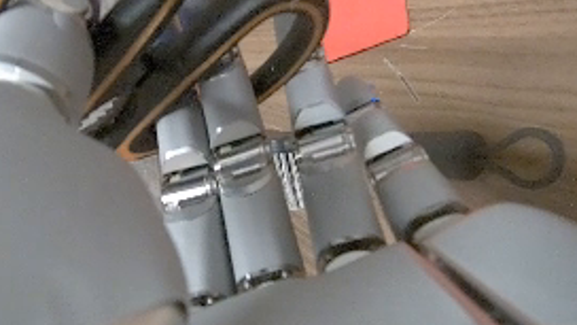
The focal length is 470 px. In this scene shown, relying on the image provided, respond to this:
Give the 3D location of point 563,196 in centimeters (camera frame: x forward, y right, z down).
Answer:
(24.3, 12.2, 1.4)

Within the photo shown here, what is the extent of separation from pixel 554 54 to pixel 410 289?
8.02 inches

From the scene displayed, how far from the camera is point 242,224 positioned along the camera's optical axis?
10.2 centimetres

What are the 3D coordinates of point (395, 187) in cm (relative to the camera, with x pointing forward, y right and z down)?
(11.6, 2.3, 0.5)

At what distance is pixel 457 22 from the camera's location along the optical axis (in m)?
0.273

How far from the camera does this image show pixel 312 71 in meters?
0.132

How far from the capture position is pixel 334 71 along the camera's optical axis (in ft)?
1.204

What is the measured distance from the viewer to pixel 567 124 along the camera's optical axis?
23.7cm

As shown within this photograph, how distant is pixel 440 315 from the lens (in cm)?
6.6

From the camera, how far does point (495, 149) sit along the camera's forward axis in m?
0.266

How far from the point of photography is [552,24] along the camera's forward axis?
0.234 m

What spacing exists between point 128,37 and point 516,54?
211mm

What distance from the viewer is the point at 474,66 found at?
270 millimetres

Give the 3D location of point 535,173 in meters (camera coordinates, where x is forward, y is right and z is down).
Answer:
(0.251, 0.114, 0.005)
